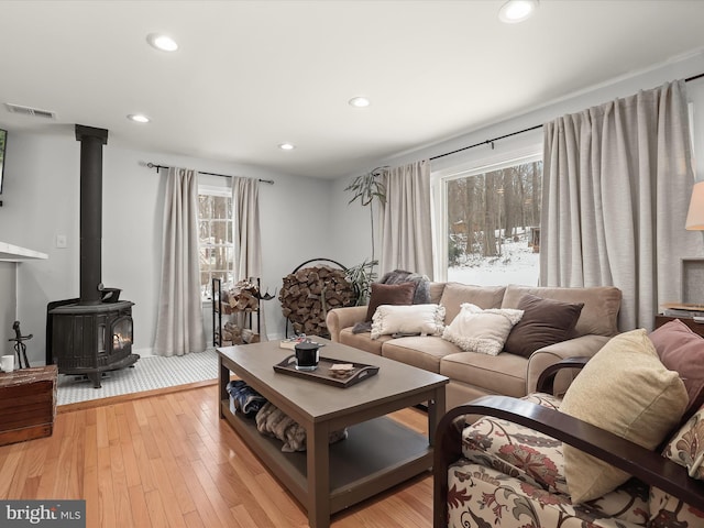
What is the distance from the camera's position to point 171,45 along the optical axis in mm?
2123

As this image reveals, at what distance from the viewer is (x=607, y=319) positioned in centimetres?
231

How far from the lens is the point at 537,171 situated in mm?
3180

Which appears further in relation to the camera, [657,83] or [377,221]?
[377,221]

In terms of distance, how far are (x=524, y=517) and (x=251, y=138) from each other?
12.2 feet

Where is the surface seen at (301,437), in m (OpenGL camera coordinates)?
(-0.25, -0.88, -1.85)

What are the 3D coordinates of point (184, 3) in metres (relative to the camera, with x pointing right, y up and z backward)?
(-0.83, 1.28, -1.80)

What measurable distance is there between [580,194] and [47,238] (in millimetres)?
4862

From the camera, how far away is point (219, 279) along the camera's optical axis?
431 centimetres

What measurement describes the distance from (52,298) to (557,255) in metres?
4.73

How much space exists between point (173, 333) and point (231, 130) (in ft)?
7.80

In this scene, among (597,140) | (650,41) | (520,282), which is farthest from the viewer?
(520,282)

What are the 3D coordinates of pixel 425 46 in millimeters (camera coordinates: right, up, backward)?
(437, 1296, -2180)

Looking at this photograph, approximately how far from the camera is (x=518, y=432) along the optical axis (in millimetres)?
1248

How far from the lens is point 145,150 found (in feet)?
13.5

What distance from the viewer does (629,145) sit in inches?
97.5

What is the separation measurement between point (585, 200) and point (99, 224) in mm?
4123

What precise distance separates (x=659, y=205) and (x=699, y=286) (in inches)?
21.2

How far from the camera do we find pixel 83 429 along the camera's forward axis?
7.69ft

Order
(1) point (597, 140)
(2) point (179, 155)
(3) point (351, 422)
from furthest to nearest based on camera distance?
(2) point (179, 155)
(1) point (597, 140)
(3) point (351, 422)

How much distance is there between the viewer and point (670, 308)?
2.03m

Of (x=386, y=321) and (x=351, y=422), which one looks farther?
(x=386, y=321)

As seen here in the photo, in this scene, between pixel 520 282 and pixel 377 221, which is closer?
pixel 520 282
